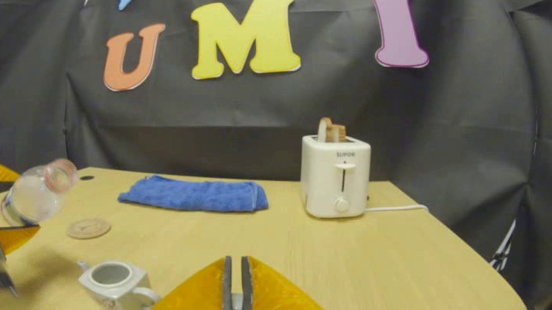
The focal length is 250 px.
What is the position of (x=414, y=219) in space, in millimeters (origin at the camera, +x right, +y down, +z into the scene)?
(304, 149, 474)

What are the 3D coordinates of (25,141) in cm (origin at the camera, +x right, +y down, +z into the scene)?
(-127.9, -11.3, 82.5)

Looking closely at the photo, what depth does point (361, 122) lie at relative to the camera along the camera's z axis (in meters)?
0.696

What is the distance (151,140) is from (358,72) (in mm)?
784

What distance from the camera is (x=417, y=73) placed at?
601mm

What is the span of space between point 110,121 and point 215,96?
22.14 inches

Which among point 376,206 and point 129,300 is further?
point 376,206

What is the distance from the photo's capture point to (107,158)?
1.013 metres

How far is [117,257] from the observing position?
0.298 m

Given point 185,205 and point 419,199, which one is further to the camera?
point 419,199

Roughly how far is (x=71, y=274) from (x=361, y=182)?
1.736 ft

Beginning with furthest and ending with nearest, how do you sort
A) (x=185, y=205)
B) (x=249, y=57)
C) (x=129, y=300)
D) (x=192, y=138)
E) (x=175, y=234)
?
(x=192, y=138), (x=249, y=57), (x=185, y=205), (x=175, y=234), (x=129, y=300)

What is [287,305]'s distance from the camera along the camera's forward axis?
87 mm

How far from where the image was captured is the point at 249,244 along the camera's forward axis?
390mm

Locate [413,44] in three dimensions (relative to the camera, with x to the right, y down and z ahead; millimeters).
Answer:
(386, -339, 559)

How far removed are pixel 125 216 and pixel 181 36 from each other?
767 millimetres

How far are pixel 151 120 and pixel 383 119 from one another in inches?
32.03

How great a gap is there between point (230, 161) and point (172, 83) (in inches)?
15.79

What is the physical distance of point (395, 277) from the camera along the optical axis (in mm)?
282

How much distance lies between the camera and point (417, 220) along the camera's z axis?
468mm

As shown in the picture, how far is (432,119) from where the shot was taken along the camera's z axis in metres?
0.624

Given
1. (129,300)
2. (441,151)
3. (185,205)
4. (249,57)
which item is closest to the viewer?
(129,300)

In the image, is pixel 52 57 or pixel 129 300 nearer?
pixel 129 300
